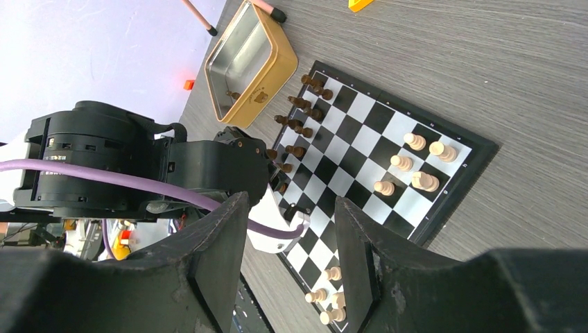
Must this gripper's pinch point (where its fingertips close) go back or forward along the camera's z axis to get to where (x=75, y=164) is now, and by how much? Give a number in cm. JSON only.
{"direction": "forward", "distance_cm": 5.1}

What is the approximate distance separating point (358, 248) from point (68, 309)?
2.79 inches

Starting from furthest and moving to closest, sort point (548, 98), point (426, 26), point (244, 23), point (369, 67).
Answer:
point (244, 23) → point (369, 67) → point (426, 26) → point (548, 98)

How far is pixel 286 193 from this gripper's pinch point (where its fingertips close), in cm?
31.7

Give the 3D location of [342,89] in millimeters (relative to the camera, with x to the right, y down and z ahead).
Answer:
(65, -109, 417)

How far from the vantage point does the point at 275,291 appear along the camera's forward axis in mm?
473

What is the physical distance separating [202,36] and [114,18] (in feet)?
0.71

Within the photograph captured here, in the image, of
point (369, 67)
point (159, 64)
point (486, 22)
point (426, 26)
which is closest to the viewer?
point (486, 22)

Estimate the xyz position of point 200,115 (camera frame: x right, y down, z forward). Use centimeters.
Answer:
(-24.5, -13.2, 76.7)

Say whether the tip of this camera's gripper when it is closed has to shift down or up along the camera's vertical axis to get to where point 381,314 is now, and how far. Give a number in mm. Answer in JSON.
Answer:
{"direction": "down", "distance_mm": 17}

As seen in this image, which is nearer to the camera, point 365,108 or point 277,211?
point 277,211

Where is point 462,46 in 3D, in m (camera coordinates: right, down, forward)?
(0.182, -0.132, 0.324)

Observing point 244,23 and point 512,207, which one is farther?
point 244,23

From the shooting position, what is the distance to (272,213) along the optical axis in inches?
12.37

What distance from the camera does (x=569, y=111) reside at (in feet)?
0.83

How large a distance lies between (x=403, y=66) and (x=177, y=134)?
282mm

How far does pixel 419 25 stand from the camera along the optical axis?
1.194ft

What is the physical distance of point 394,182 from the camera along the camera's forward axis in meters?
0.34

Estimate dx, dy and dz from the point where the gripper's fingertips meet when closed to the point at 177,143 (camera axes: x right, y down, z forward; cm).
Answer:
(-8.7, -3.5, 8.0)

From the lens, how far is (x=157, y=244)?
0.09 meters

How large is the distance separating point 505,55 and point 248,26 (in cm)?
46.7

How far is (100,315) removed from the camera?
4.3 centimetres

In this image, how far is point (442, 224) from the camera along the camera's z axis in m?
0.31

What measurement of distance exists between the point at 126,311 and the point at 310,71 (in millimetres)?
457

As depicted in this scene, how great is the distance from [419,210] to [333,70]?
23.5cm

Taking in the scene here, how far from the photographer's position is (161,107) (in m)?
0.89

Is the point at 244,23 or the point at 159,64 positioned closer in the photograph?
the point at 244,23
